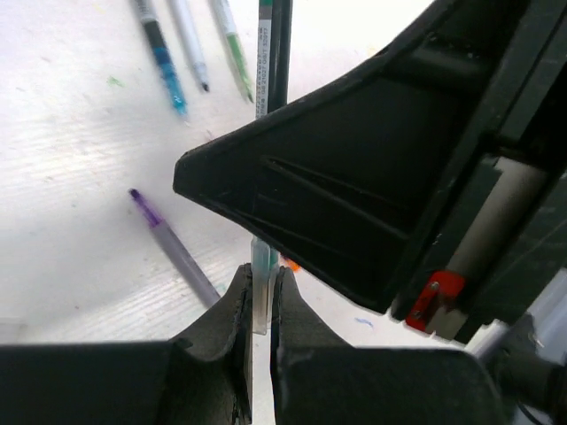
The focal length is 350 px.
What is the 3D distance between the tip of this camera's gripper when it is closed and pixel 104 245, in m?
0.112

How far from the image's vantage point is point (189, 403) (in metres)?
0.049

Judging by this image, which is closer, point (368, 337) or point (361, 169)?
point (361, 169)

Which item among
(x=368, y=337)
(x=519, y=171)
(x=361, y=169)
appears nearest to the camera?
(x=519, y=171)

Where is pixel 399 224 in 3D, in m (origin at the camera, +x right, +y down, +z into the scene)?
(0.027, 0.002, 0.084)

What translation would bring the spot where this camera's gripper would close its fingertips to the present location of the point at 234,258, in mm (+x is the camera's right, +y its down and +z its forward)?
(-31, 6, 98)

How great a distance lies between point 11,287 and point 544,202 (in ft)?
0.738

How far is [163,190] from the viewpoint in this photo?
0.217 m

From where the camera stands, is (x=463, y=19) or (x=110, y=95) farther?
(x=110, y=95)

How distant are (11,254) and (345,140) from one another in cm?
18.6

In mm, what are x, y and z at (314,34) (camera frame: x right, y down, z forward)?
(21, -147, 280)

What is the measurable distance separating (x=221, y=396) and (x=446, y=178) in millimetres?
62

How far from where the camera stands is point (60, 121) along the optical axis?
0.186m

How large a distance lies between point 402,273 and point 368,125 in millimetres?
36

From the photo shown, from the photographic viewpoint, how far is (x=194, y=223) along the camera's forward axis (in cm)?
22.9

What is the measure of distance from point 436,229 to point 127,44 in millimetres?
209

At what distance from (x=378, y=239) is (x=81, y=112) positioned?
0.185 metres

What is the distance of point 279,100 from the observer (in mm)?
103

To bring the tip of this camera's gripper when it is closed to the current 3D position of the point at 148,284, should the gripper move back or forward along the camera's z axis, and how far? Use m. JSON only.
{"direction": "forward", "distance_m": 0.065}

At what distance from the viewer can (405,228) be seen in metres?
0.083

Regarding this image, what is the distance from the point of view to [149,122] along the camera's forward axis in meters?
0.211

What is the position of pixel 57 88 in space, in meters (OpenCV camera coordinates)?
(-0.125, -0.069, 0.184)

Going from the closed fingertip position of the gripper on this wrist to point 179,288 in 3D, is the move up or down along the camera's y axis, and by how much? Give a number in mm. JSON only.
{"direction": "down", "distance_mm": 23}

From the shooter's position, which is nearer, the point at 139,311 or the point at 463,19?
the point at 463,19

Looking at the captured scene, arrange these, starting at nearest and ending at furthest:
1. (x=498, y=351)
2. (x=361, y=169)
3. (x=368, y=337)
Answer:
(x=361, y=169) < (x=368, y=337) < (x=498, y=351)

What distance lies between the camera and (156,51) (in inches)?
8.11

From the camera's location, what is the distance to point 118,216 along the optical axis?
0.667 ft
